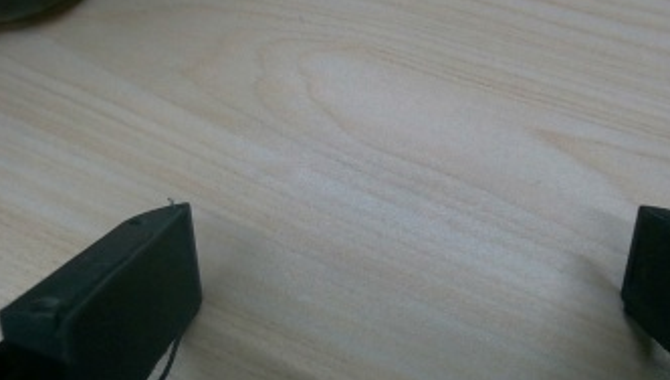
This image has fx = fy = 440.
The estimated depth of the spot at pixel (491, 134) from the camera is 11 centimetres.
The estimated depth of the spot at pixel (267, 328) from the camera is 10 centimetres.
Between the spot at pixel (331, 336) and the spot at pixel (65, 368), the lens is nearest to the spot at pixel (65, 368).
Relative to the camera, the spot at pixel (210, 168) sits at a depth of 12 centimetres.
Relative to the camera, the spot at pixel (69, 31) sits at a depth of 14 centimetres.
The picture puts the spot at pixel (23, 128) at a depth of 13 centimetres.
